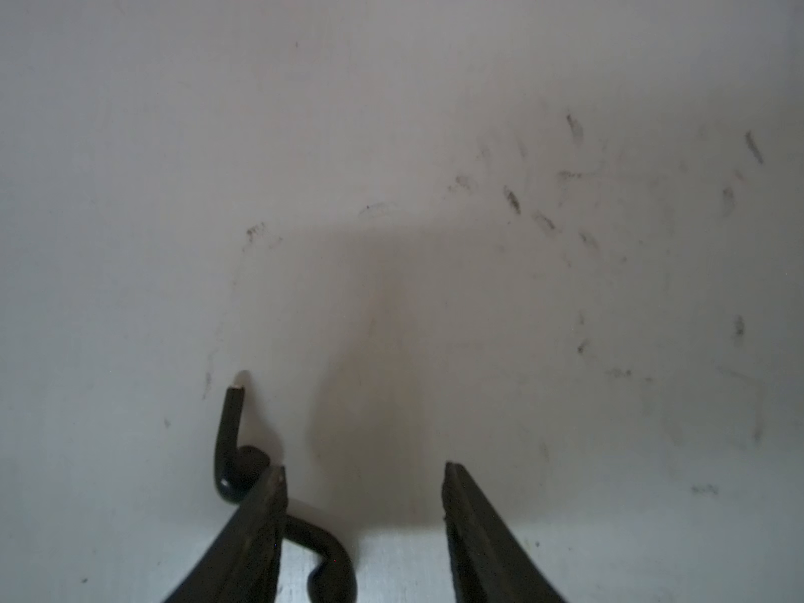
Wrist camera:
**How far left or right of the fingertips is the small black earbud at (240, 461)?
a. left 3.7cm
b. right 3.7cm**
a

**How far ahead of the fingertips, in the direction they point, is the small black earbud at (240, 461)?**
0.9cm

